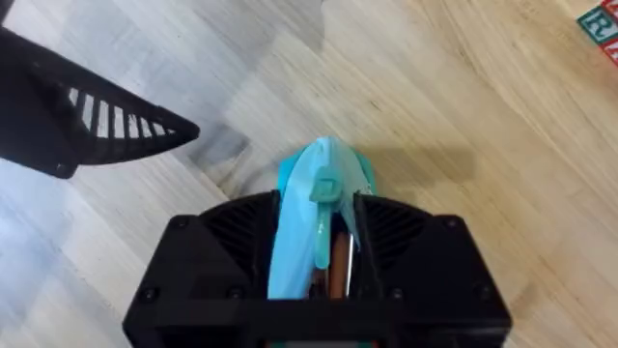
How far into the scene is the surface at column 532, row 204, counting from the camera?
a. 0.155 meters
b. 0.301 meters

b

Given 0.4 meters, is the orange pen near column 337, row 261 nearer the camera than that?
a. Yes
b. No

a

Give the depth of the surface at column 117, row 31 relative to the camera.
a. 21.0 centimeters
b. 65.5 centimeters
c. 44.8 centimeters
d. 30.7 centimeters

d

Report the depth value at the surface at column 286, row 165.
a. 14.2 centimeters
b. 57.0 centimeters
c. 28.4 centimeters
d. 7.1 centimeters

c

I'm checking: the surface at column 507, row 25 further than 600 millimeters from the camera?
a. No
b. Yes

a

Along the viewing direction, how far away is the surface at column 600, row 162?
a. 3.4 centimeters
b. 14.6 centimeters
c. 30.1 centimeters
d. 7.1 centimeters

c

